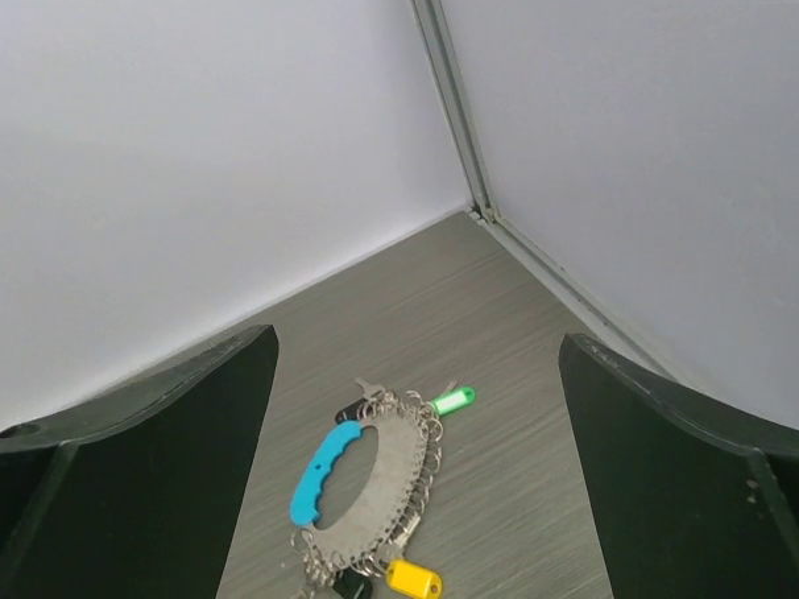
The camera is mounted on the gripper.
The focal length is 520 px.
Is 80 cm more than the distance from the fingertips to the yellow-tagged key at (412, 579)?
Yes.
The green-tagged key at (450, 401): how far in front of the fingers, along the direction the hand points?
The green-tagged key at (450, 401): 16.3 cm.
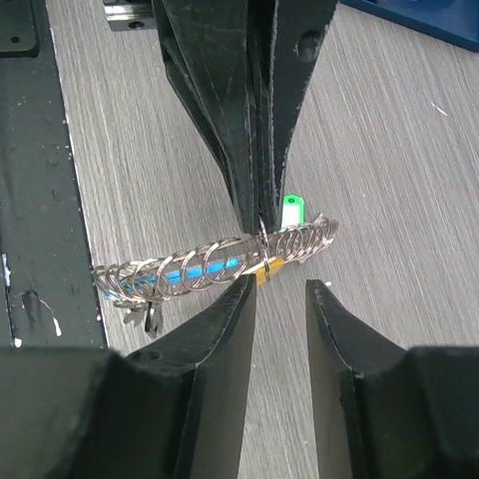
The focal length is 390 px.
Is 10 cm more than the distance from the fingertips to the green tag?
No.
